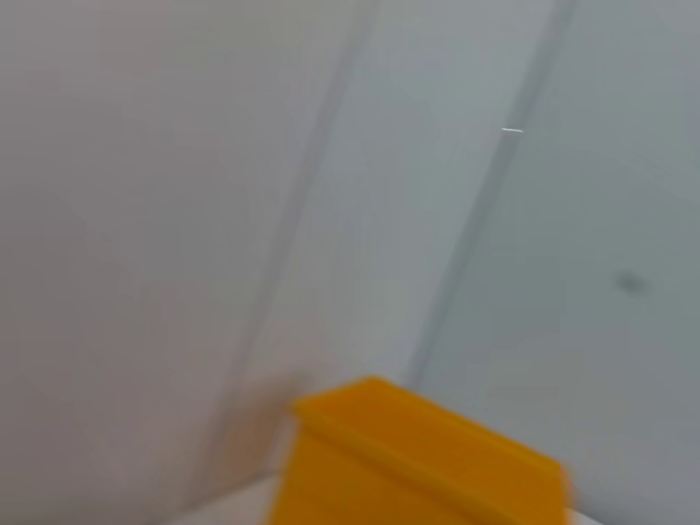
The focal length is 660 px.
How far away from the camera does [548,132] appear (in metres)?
0.791

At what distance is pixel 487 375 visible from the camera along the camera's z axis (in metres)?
0.838

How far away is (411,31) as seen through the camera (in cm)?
51.0

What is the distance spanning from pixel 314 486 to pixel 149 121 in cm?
28.5

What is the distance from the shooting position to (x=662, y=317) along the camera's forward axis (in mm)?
749

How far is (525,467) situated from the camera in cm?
53.4

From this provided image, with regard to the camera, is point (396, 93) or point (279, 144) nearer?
point (279, 144)

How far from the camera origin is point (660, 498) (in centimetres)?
75.7

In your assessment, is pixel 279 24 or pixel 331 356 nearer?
pixel 279 24

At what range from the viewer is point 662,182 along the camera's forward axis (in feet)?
2.431

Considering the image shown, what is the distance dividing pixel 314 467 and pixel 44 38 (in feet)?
1.090

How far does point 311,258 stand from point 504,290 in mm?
375

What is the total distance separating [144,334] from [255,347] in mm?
125

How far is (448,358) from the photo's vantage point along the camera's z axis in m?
0.859

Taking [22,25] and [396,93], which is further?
[396,93]

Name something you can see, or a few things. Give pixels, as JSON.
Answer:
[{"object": "trash can", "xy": [416, 459]}]

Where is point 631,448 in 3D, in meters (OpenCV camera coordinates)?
(0.329, 0.210, 0.768)

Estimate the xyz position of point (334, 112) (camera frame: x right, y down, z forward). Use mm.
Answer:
(-6, -108, 469)
